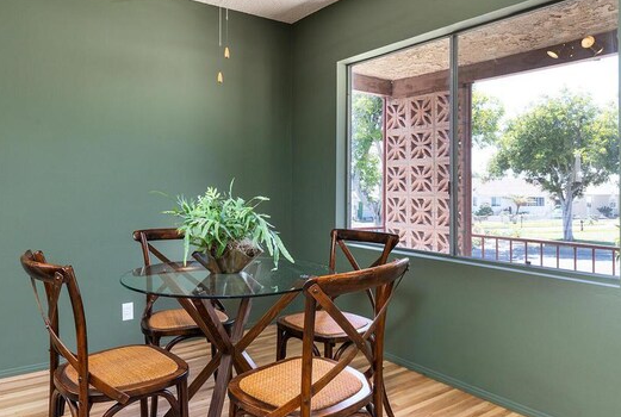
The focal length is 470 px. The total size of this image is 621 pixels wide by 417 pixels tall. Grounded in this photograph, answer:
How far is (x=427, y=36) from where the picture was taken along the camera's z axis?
3031mm

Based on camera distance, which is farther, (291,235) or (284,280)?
(291,235)

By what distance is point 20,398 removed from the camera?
263cm

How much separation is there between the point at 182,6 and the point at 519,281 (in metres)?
2.99

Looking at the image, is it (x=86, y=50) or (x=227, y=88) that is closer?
(x=86, y=50)

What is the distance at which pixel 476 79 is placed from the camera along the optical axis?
2.84m

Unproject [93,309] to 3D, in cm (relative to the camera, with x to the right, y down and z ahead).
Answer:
(-148, 69, 320)

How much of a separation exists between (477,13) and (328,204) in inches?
68.2

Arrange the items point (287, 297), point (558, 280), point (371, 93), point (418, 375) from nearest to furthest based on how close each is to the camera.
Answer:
point (287, 297) < point (558, 280) < point (418, 375) < point (371, 93)

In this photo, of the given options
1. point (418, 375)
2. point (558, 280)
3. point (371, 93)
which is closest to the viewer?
point (558, 280)

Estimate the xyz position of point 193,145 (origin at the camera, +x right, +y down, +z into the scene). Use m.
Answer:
(-0.90, -0.48, 3.62)

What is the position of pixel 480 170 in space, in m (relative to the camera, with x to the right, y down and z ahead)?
(1.01, -0.22, 2.83)

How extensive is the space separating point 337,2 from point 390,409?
113 inches

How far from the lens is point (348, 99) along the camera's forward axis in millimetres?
3760

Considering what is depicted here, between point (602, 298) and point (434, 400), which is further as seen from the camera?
point (434, 400)

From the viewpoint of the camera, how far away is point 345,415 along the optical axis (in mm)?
1568

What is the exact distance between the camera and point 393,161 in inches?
134

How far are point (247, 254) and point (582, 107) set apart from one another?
1798 mm

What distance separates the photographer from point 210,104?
146 inches

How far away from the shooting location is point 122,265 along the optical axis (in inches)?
130

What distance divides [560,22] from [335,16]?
172 centimetres

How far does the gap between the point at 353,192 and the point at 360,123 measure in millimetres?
547

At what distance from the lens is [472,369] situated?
2.74 meters
